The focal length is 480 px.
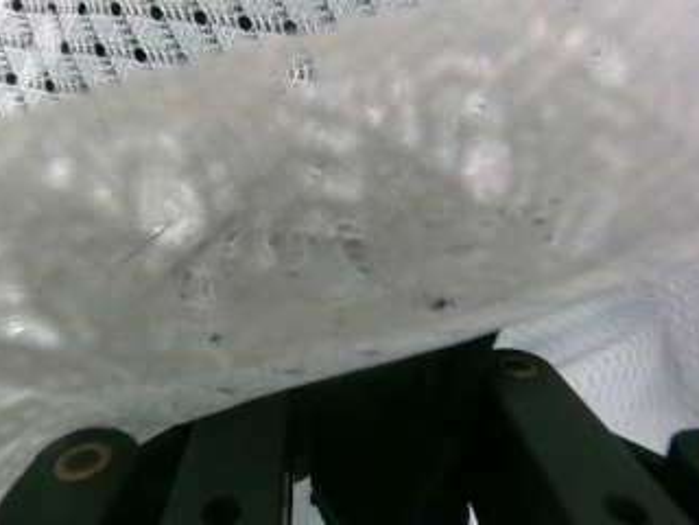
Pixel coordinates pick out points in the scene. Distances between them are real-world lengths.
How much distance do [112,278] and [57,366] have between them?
0.078 ft

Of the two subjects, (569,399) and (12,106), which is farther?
(12,106)

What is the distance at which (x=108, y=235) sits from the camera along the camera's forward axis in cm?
11.8

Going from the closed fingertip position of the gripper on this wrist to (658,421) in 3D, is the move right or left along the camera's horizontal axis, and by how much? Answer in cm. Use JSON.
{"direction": "right", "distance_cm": 11.8}

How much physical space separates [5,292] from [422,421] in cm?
10.1

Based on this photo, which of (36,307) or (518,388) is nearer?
(518,388)

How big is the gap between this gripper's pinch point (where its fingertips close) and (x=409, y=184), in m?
0.058

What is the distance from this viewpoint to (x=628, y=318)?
195 mm

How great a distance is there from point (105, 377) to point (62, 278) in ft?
0.088

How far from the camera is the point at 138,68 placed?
5.70 inches

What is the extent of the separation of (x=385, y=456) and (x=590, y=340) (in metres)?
0.147

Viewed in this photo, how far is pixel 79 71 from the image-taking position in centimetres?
13.6

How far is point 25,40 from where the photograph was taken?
132 millimetres

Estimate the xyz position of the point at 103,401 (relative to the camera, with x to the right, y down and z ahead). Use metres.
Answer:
(-0.056, 0.031, 0.103)

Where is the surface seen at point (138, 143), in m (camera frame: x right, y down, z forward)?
(-0.061, -0.035, 0.133)

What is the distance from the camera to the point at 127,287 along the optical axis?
0.115 meters

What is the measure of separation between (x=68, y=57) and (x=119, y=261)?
6.9 centimetres

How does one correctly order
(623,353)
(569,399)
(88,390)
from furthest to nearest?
1. (623,353)
2. (88,390)
3. (569,399)

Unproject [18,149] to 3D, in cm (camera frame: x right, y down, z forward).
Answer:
(-9.0, -3.1, 12.1)

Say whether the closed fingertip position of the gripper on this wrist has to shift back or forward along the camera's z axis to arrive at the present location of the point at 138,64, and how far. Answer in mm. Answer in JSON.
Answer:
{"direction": "forward", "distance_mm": 31}

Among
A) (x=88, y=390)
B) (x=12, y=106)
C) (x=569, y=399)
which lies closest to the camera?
(x=569, y=399)

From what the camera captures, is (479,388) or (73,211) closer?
(479,388)

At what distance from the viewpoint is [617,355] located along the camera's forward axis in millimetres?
189

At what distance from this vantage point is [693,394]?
0.639ft

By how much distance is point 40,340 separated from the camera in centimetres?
10.4

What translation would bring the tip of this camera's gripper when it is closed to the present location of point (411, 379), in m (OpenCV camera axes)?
(0.008, 0.010, -0.043)

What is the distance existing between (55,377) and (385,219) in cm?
10.0
